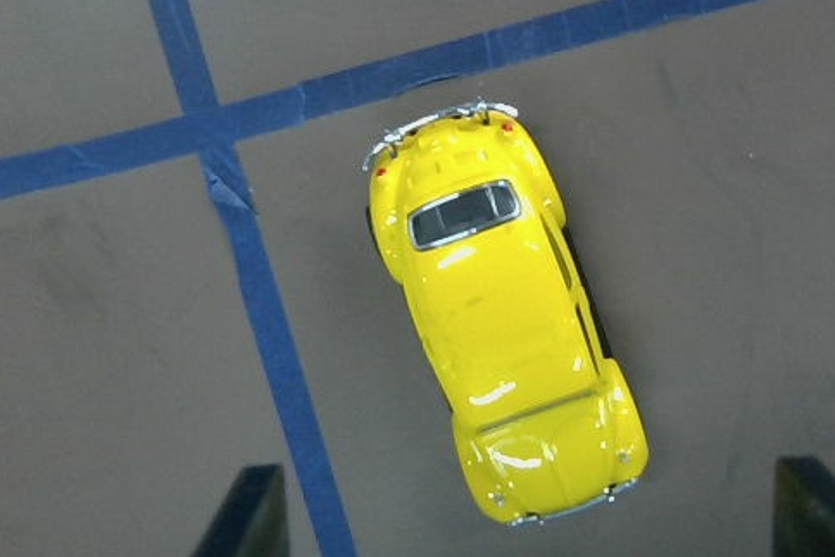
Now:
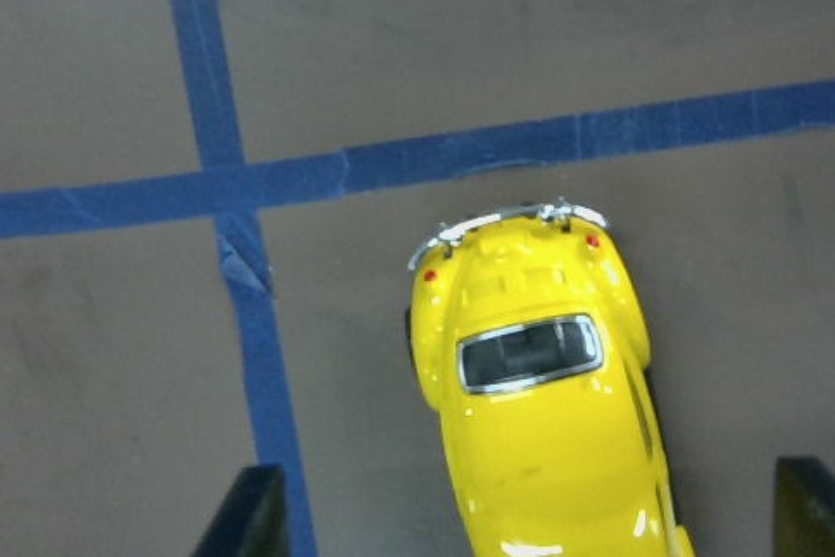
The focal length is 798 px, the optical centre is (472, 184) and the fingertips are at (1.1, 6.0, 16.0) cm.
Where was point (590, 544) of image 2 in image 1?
[528, 353]
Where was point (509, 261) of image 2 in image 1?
[442, 149]
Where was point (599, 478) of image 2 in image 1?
[528, 302]
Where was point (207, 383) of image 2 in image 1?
[209, 293]
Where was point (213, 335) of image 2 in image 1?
[209, 252]
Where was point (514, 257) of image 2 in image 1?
[446, 146]
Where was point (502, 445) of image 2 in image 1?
[448, 284]
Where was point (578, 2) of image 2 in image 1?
out of view
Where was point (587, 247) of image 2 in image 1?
[503, 132]
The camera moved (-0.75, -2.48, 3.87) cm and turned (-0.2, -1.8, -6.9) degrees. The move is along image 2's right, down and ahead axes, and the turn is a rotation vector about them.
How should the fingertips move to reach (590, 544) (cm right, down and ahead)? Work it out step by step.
Match in image 1: (528, 353)
Lens distortion: small
Without the rotation = (528, 353) rotated by (0.2, 1.8, 6.9) degrees = (533, 358)
Disparity in y = 358 - 544 = -186 px
Pixels from centre = 358 - 184 = 174 px
Depth = (focal length * move down - pixels from centre * move ahead) / disparity = (798 * (-2.48) - 174 * 3.87) / (-186) = (-1979.04 - 673.38) / (-186) = -2652.42 / (-186) = 14.3 cm
Right of the camera = (x - centre x) * depth / focal length = (590 - 472) * 14.3 / 798 = 2.1 cm
Down from the camera = (y - centre y) * depth / focal length = (544 - 184) * 14.3 / 798 = 6.5 cm
From the fingertips = (right, down, depth) - fingertips = (2.1, 6.5, 14.3) - (1.1, 6.0, 16.0) = (1.0, 0.5, -1.7) cm
If I closed now, would that point be between the fingertips? yes
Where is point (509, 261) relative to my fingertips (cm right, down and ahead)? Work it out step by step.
Match in image 1: (442, 149)
Lens distortion: small
Without the rotation = (442, 149) rotated by (0.2, 1.8, 6.9) degrees = (472, 144)
Disparity in y = 144 - 261 = -117 px
Pixels from centre = 144 - 184 = -40 px
Depth = (focal length * move down - pixels from centre * move ahead) / disparity = (798 * (-2.48) - (-40) * 3.87) / (-117) = (-1979.04 - (-154.8)) / (-117) = -1824.24 / (-117) = 15.6 cm
Right of the camera = (x - centre x) * depth / focal length = (509 - 472) * 15.6 / 798 = 0.7 cm
Down from the camera = (y - centre y) * depth / focal length = (261 - 184) * 15.6 / 798 = 1.5 cm
From the fingertips = (right, down, depth) - fingertips = (0.7, 1.5, 15.6) - (1.1, 6.0, 16.0) = (-0.4, -4.5, -0.4) cm
If I closed now, would that point be between the fingertips? no
